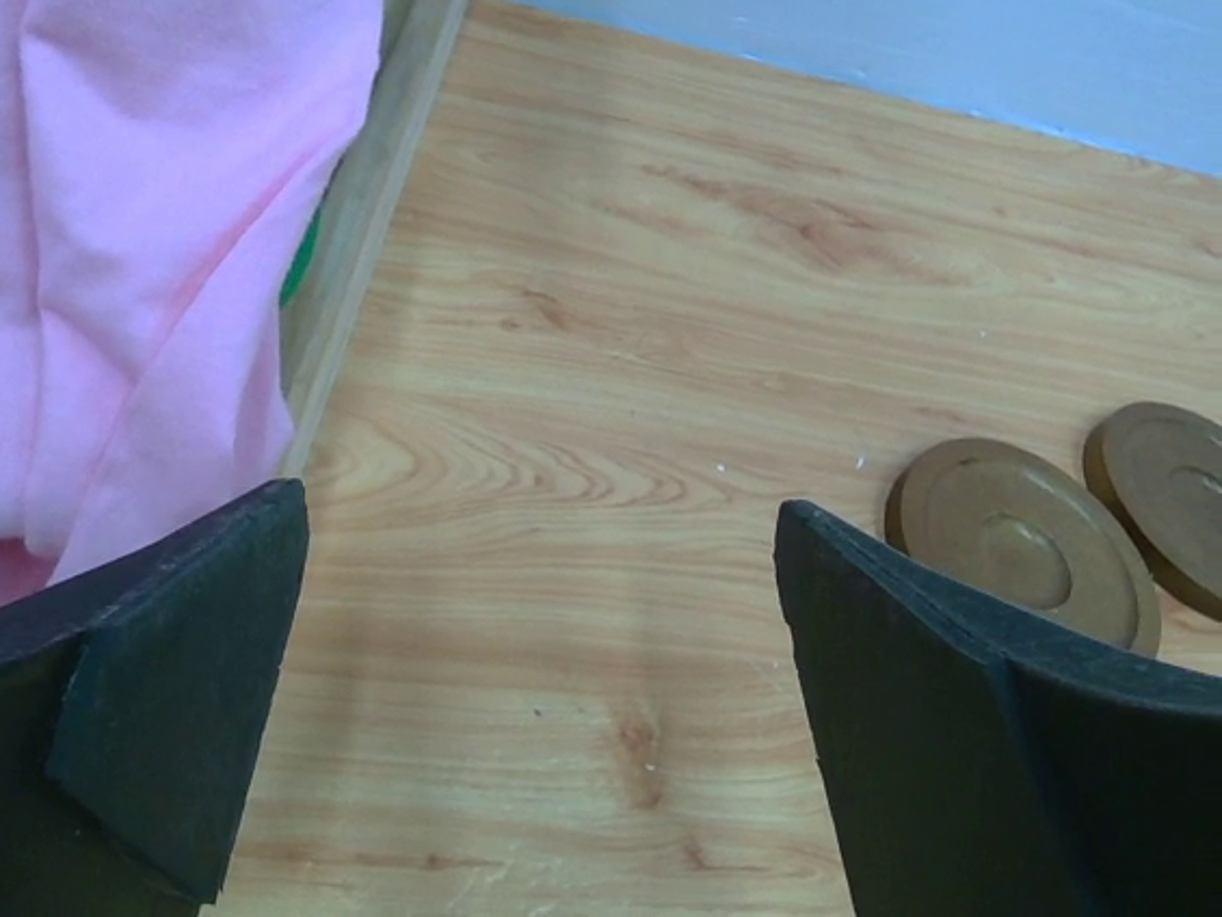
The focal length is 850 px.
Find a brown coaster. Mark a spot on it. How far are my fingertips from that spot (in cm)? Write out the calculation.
Where the fingertips would meet: pixel (539, 510), depth ~ 14.9 cm
Brown coaster: pixel (978, 507), depth ~ 33.8 cm
Ahead = object depth - fingertip depth = 33.8 - 14.9 = 18.9 cm
Right of the fingertips ~ 17.6 cm
Down from the fingertips ~ 2.3 cm
Straight-line distance = sqrt(ahead**2 + right**2 + down**2) = sqrt(18.9**2 + 17.6**2 + 2.3**2) = 25.9 cm
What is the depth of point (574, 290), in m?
0.37
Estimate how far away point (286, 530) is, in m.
0.14
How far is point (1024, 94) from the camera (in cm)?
53.5
